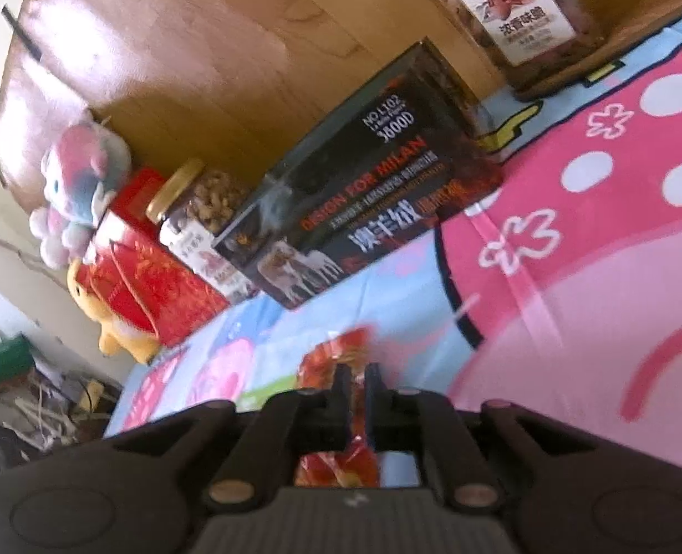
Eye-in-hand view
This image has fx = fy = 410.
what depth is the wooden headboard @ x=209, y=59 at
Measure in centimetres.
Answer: About 40.6 centimetres.
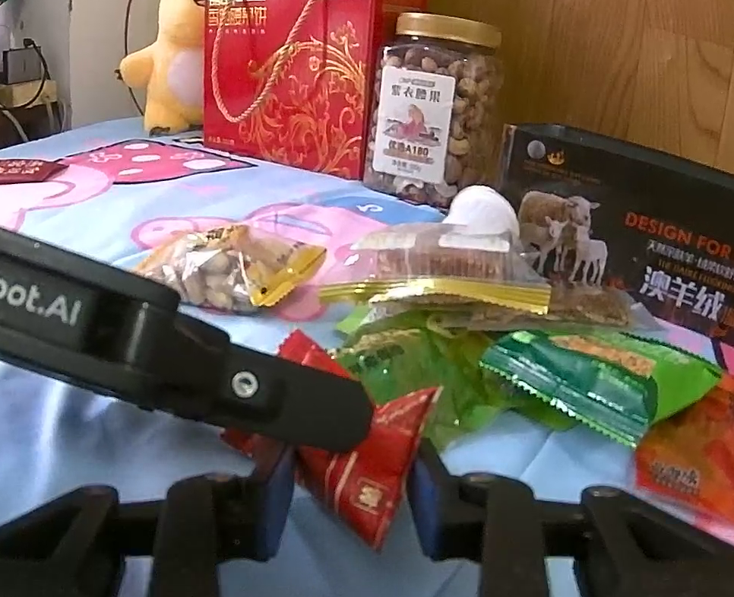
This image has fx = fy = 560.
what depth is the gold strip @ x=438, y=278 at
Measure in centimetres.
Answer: About 21.5 centimetres.
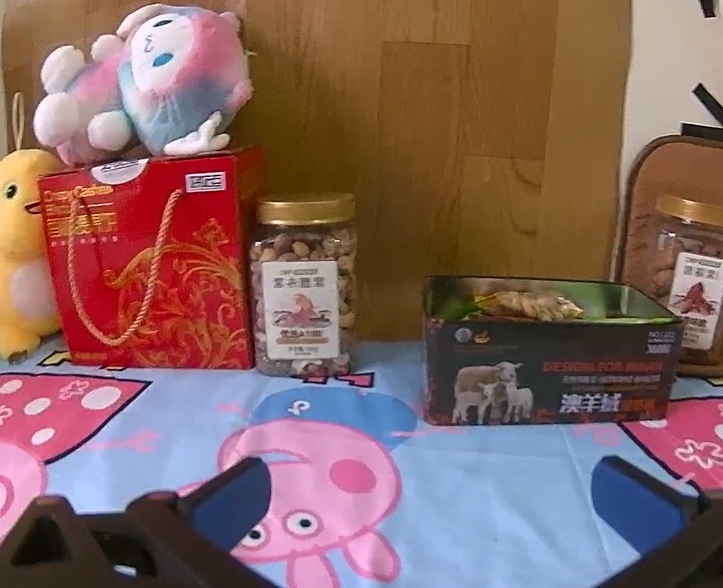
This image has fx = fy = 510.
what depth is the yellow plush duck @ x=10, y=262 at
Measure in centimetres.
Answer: About 44.2 centimetres.
